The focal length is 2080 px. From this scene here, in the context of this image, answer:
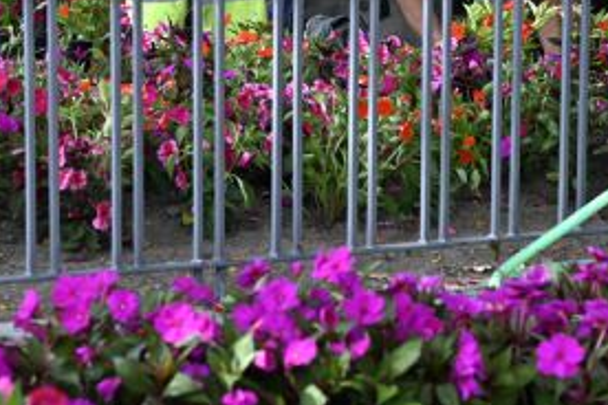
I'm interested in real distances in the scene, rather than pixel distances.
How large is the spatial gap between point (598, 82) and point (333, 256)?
374 centimetres

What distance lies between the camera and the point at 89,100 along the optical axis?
649 cm

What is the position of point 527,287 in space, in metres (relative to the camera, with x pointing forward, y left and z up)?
(3.57, -0.38, -0.14)

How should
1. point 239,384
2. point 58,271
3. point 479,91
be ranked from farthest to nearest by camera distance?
point 479,91
point 58,271
point 239,384

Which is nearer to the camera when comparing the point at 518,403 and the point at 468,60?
the point at 518,403

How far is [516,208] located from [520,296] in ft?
7.40

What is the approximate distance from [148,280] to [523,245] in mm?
1177

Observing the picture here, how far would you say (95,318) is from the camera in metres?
3.24

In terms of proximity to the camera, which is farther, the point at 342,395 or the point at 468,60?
the point at 468,60

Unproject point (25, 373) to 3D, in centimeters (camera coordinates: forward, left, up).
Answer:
(312, 42, -25)

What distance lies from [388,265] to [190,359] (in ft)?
9.65

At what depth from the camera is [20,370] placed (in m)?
3.13

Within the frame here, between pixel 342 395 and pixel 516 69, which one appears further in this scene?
pixel 516 69

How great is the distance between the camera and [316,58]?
7.27 metres

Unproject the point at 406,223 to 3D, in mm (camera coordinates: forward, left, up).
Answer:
(6566, -323, -66)

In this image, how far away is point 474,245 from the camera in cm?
615

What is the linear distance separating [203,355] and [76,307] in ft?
0.75

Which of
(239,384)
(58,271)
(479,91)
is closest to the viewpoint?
(239,384)

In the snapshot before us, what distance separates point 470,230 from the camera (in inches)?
255

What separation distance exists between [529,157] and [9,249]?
5.77 feet

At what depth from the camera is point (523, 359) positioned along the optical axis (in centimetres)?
330

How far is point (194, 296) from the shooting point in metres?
3.38
